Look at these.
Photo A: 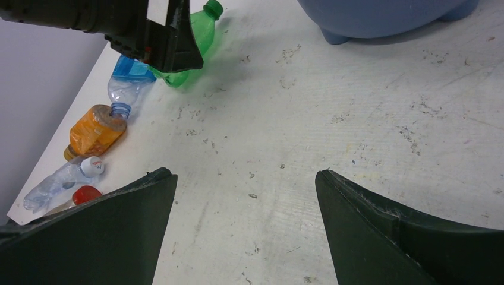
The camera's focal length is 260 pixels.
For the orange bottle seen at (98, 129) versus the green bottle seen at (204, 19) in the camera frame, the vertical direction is down.
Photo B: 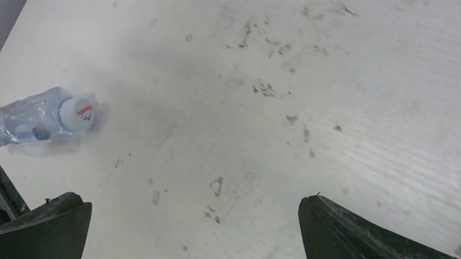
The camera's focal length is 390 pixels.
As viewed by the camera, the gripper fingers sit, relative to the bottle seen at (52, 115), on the right.
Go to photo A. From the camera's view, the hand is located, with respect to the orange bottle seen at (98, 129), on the right.
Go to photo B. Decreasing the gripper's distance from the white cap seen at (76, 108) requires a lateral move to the left.
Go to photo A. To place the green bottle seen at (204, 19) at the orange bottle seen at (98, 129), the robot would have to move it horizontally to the left in the image.
